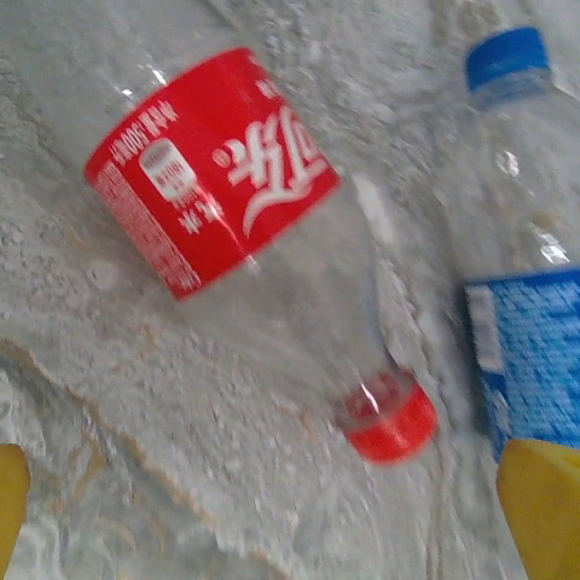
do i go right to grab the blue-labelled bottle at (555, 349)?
yes
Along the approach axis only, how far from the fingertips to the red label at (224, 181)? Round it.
5 cm
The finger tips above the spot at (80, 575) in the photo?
yes
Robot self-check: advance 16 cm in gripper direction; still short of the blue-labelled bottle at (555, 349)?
no
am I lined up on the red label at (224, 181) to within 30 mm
no
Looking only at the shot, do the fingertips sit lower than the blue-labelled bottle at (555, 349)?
yes
